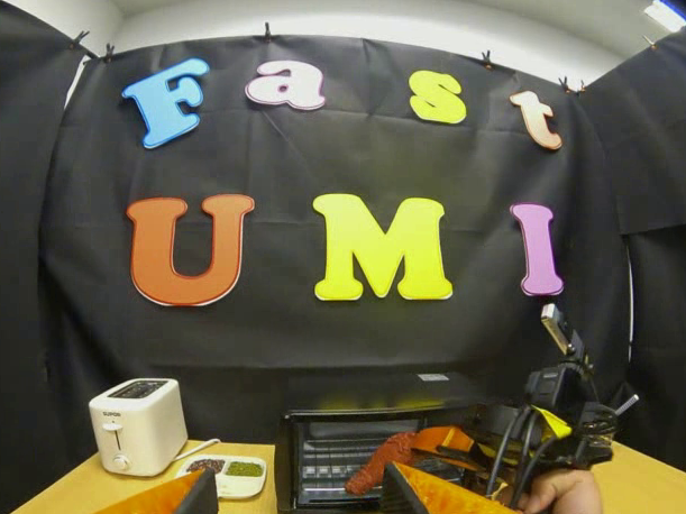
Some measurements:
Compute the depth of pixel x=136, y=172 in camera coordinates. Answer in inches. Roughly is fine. approx. 30 inches
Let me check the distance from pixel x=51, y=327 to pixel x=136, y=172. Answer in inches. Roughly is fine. approx. 19 inches
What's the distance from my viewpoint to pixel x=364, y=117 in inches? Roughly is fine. approx. 36 inches
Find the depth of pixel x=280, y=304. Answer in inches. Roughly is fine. approx. 29 inches
